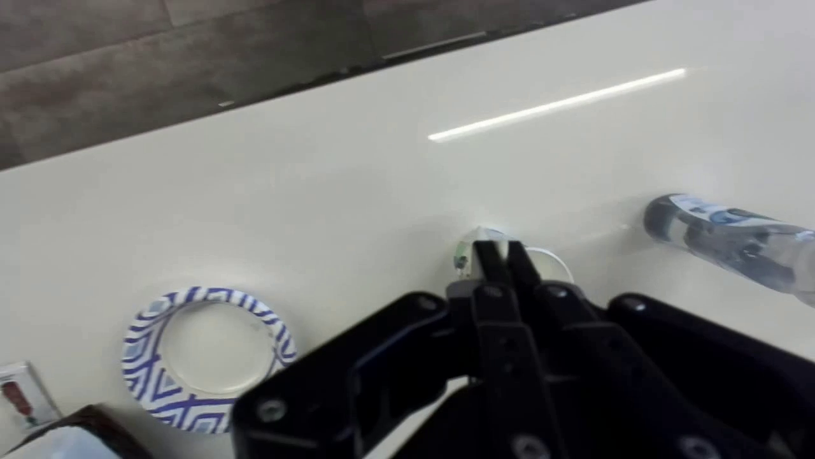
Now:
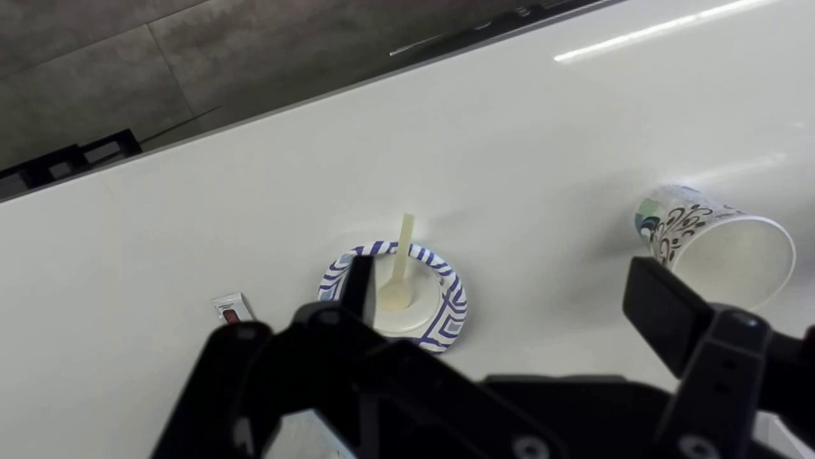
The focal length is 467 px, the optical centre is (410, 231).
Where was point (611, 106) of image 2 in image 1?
[421, 155]
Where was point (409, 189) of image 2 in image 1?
[229, 234]
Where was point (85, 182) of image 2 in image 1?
out of view
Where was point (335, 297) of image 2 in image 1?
[145, 352]
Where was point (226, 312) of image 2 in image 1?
[7, 385]
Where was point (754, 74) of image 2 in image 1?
[537, 131]
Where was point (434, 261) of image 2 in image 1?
[258, 308]
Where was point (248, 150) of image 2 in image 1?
[39, 192]
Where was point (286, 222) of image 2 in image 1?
[86, 272]
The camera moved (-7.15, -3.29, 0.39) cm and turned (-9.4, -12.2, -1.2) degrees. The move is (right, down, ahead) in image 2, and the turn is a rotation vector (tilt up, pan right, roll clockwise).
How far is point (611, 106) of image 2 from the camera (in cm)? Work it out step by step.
Match in image 1: (421, 155)
Lens distortion: small
With the camera's turn undone = (421, 155) rotated by (9.4, 12.2, 1.2) degrees = (528, 71)
Disparity in x = 528 − 611 = -83 px
Pixels from centre = 528 − 410 = 118 px
Depth = (focal length × move right − pixels from centre × move ahead) ÷ disparity = (467 × (-7.15) − 118 × 0.39) ÷ (-83) = (-3339.05 − 46.02) ÷ (-83) = -3385.07 ÷ (-83) = 40.8 cm
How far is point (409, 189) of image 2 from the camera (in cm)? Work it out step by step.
Match in image 1: (229, 234)
Lens distortion: small
With the camera's turn undone = (229, 234) rotated by (9.4, 12.2, 1.2) degrees = (336, 156)
Disparity in x = 336 − 409 = -73 px
Pixels from centre = 336 − 410 = -74 px
Depth = (focal length × move right − pixels from centre × move ahead) ÷ disparity = (467 × (-7.15) − (-74) × 0.39) ÷ (-73) = (-3339.05 − (-28.86)) ÷ (-73) = -3310.19 ÷ (-73) = 45.3 cm
